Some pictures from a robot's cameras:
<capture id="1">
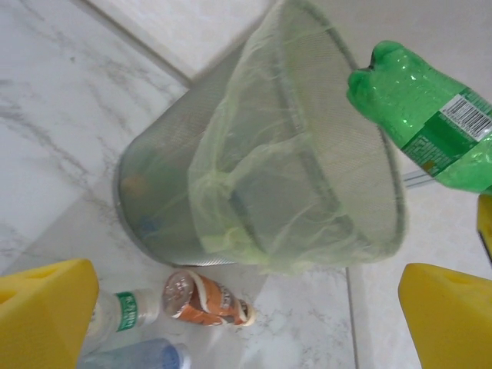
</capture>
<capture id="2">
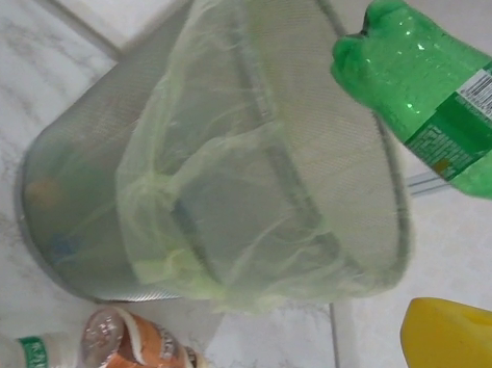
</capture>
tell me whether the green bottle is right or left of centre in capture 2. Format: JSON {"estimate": "right"}
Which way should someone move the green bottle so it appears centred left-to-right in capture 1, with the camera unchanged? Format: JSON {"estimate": "left"}
